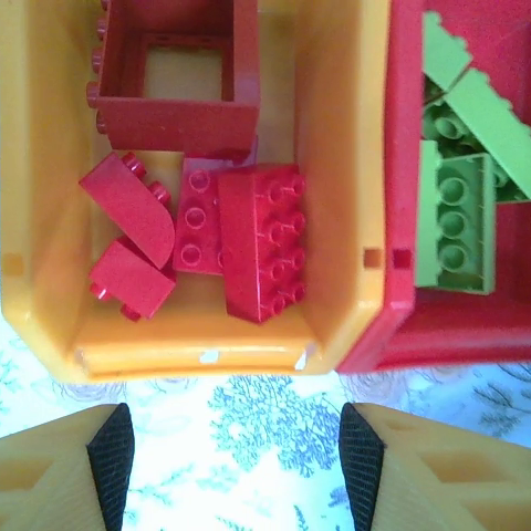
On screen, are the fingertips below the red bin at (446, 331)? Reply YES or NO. YES
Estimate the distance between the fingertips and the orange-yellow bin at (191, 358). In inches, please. 3 in
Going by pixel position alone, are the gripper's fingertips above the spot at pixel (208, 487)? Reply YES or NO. YES
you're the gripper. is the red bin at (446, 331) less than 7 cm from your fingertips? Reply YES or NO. NO
